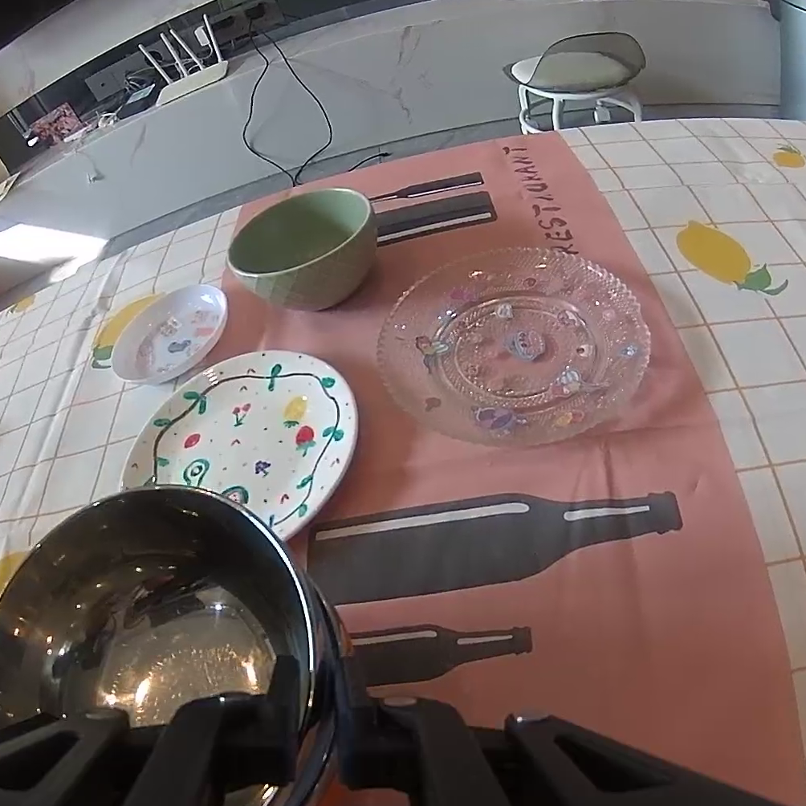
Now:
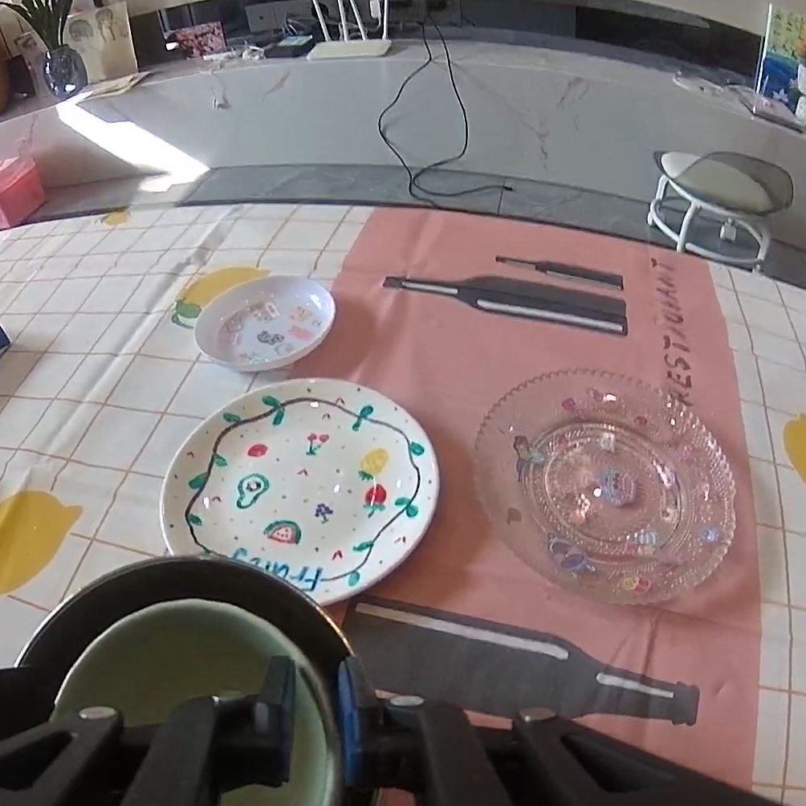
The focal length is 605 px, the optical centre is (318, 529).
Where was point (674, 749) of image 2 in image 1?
[669, 556]
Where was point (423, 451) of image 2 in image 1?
[334, 382]
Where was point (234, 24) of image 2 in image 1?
[82, 100]
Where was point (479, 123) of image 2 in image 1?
[335, 104]
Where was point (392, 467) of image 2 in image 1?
[311, 407]
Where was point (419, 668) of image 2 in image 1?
[390, 569]
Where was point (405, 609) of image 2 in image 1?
[360, 522]
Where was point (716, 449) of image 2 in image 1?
[609, 277]
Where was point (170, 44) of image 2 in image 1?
[30, 140]
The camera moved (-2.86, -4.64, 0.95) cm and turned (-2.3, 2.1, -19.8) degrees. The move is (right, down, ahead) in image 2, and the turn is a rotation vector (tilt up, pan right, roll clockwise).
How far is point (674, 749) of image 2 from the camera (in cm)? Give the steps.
Same point in image 1: (669, 556)
Lens distortion: too large to triangulate
Depth ≈ 22.0 cm
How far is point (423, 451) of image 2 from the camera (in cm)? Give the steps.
Same point in image 1: (334, 382)
Lens distortion: small
Without the rotation = (334, 382) rotated by (2.3, -2.1, 19.8) degrees = (366, 367)
Disparity in y = 367 − 451 = -84 px
Pixels from centre = 367 − 529 = -162 px
Depth = (focal length × move down − pixels from centre × move ahead) ÷ disparity = (605 × (-4.64) − (-162) × 0.95) ÷ (-84) = (-2807.2 − (-153.9)) ÷ (-84) = -2653.3 ÷ (-84) = 31.6 cm
